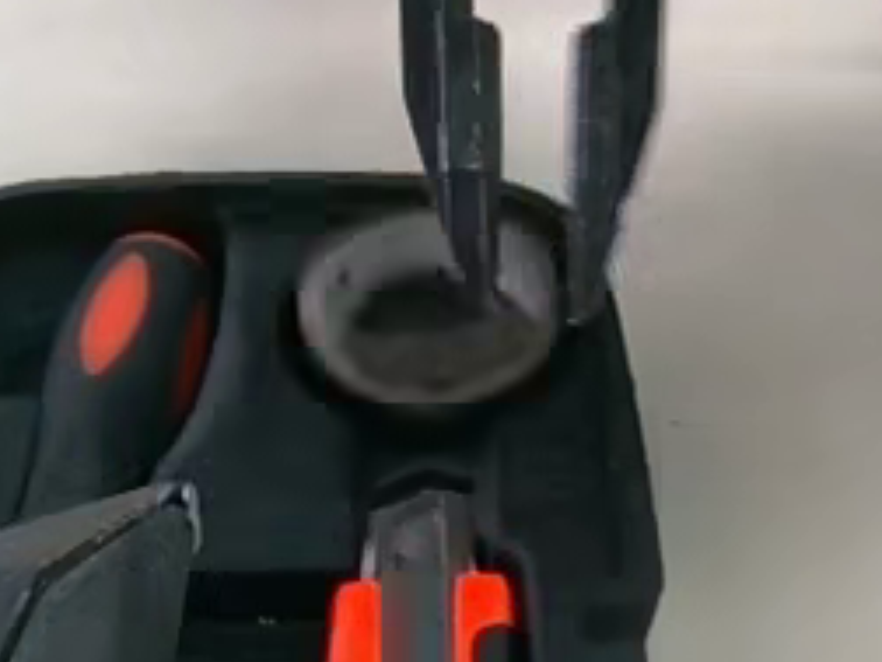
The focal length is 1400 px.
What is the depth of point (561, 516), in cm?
22.6
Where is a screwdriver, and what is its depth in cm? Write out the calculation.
Location: (124, 369)
Endpoints: (47, 364), (193, 400)
Apparent size = √((193 - 47)² + (400 - 364)²) = 150 px
Physical size ≈ 2.7 cm
Depth = focal length × physical size / apparent size = 1400 × 2.7 / 150 = 25.2 cm
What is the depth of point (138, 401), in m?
0.24
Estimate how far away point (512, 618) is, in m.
0.22
